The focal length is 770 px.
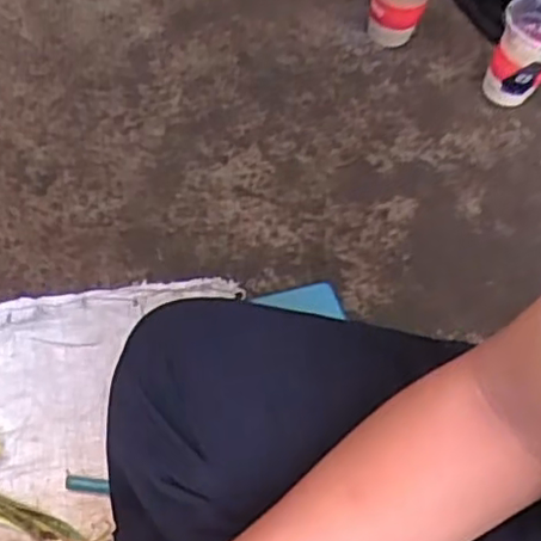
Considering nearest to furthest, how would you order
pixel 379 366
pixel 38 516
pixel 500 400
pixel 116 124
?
pixel 500 400 < pixel 379 366 < pixel 38 516 < pixel 116 124

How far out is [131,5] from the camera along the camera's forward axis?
1120 millimetres

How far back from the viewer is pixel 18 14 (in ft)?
3.491

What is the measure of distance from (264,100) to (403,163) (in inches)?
7.74

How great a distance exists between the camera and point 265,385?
1.817 ft

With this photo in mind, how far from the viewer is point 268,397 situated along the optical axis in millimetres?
549

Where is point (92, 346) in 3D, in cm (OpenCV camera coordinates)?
(-18.7, 8.1, 79.0)

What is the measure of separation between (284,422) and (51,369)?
1.101 feet

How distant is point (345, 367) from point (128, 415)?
0.161 metres

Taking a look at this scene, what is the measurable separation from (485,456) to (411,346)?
0.523 ft

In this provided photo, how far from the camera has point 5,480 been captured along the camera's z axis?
692 mm

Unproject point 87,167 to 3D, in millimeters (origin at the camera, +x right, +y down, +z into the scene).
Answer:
(-227, -127, 946)

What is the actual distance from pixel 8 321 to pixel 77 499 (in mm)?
217

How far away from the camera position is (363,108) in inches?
42.53

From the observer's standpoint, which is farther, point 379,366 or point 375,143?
point 375,143

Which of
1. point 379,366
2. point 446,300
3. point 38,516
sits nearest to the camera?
point 379,366

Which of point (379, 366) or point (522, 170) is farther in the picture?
point (522, 170)

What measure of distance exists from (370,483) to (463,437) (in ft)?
0.186

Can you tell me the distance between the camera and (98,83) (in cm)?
101.8

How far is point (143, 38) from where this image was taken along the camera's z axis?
43.05 inches

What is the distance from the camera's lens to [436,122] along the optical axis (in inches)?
42.75

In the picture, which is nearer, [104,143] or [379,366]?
[379,366]

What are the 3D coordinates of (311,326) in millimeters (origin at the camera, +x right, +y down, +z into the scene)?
(29, 43, 585)
